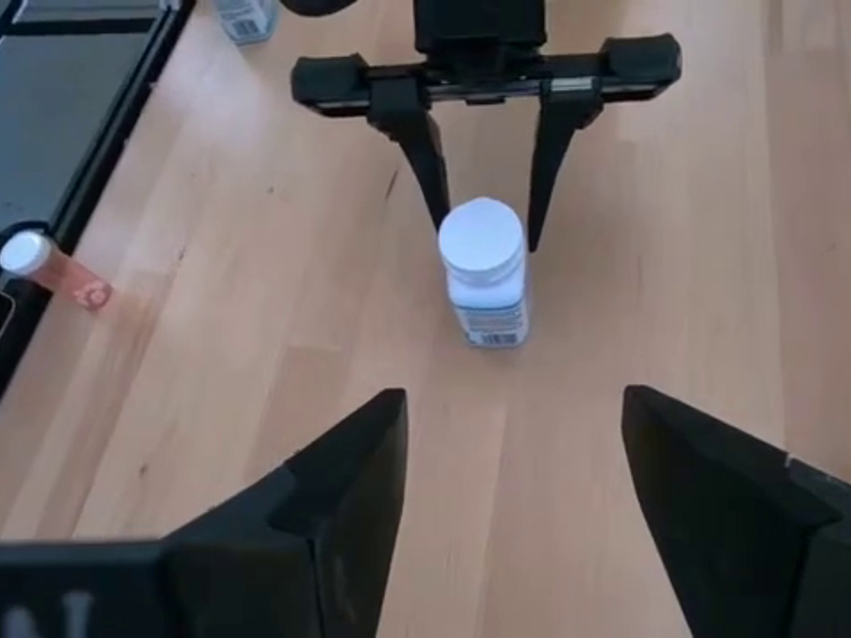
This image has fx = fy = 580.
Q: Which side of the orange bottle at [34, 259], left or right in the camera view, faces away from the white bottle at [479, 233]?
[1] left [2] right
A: 1
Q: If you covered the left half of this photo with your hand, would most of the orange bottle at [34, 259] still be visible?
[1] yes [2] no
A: 2
